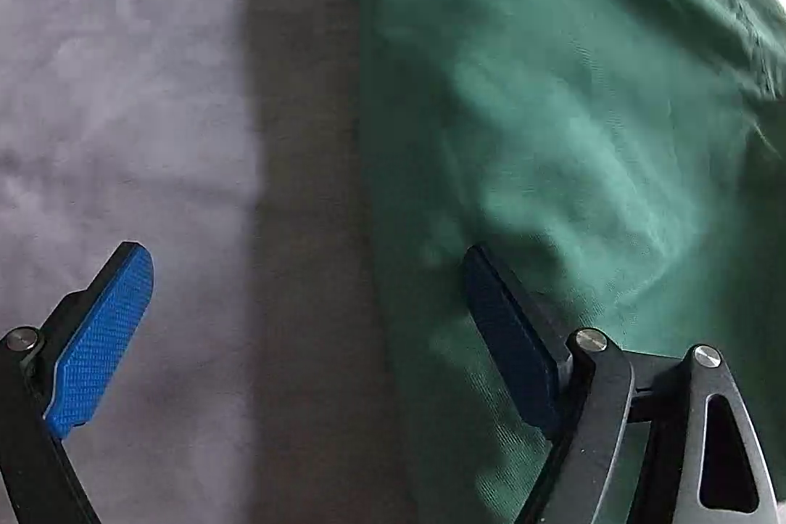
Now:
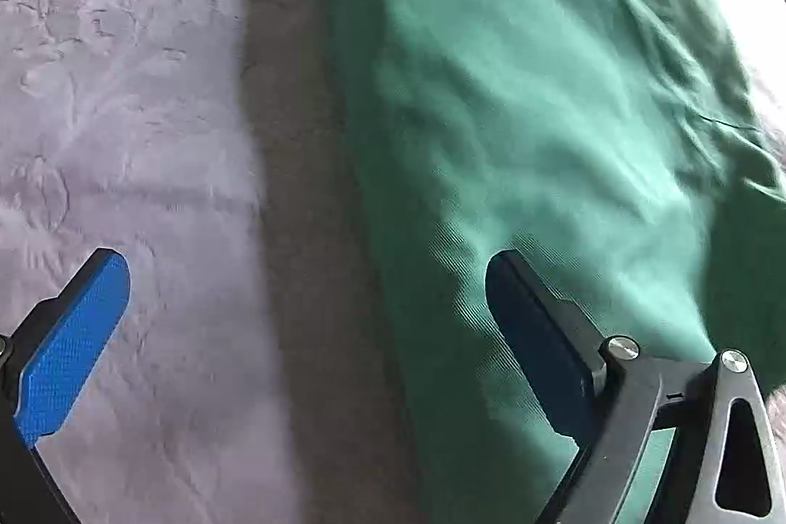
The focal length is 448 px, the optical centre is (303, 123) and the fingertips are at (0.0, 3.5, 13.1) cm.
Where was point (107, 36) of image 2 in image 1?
[145, 17]
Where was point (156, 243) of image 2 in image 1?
[172, 233]
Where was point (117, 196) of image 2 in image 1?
[141, 184]
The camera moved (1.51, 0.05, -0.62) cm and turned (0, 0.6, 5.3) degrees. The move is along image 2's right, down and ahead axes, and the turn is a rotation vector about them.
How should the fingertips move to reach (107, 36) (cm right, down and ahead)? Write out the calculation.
Same point in image 1: (145, 17)
Lens distortion: too large to triangulate
Estimated depth ≈ 19.1 cm
Right of the camera ≈ -9.1 cm
Down from the camera ≈ -4.1 cm
Offset = (right, down, depth) − fingertips = (-9.1, -4.1, 19.1) − (0.0, 3.5, 13.1) = (-9.1, -7.6, 6.0) cm
Between the fingers? no
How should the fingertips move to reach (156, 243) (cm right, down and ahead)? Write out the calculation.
Same point in image 1: (172, 233)
Lens distortion: too large to triangulate
Estimated depth ≈ 15.3 cm
Right of the camera ≈ -5.3 cm
Down from the camera ≈ 4.4 cm
Offset = (right, down, depth) − fingertips = (-5.3, 4.4, 15.3) − (0.0, 3.5, 13.1) = (-5.3, 0.9, 2.2) cm
Between the fingers? no
